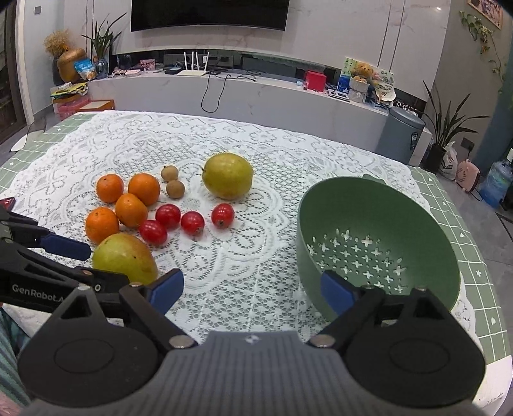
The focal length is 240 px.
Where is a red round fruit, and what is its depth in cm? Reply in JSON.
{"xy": [168, 214], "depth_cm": 27.7}
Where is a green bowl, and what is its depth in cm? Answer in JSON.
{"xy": [358, 228], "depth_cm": 30.7}
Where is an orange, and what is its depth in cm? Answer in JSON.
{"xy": [102, 224], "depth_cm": 24.0}
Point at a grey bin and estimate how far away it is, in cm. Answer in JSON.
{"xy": [403, 127], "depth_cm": 113.4}
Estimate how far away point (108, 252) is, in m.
0.187
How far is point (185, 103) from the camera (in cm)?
153.0
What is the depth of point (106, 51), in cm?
144.1
